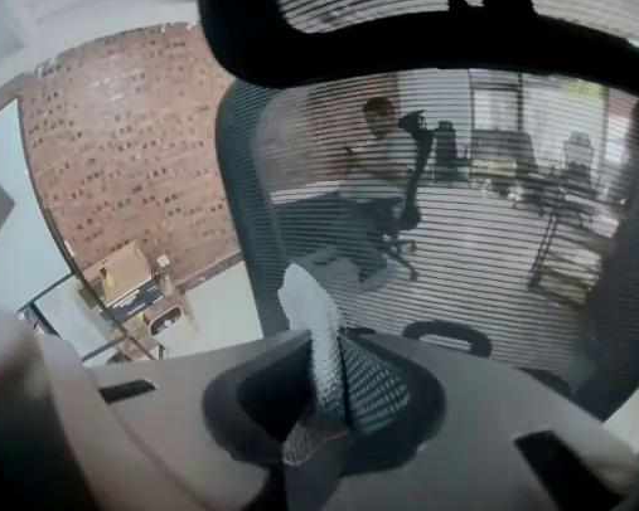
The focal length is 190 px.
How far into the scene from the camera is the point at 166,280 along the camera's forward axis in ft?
4.366

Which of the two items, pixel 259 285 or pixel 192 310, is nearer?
pixel 259 285

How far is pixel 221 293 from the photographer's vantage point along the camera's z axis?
1.527 metres

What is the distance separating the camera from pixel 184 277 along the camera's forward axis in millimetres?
1577

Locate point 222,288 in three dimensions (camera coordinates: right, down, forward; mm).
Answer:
(-847, 301, 1572)

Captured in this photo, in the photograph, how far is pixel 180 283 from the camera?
1.556m

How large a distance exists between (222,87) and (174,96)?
16.26 inches

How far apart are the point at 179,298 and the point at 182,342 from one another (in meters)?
0.344

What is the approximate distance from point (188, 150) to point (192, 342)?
1.471m

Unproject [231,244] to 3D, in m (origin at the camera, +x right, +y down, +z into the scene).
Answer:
(-0.861, -0.095, 1.767)

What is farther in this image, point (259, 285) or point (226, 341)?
point (226, 341)

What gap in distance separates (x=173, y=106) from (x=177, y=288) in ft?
5.125

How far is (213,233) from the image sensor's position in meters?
1.624

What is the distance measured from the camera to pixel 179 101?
40.48 inches

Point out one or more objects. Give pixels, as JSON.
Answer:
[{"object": "curved mesh back panel", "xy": [516, 233]}, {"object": "small pale woven cloth", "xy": [304, 296]}, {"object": "black mesh headrest", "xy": [453, 6]}]

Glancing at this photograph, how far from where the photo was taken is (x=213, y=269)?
171.1 cm

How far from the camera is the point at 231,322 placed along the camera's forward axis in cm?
128.8
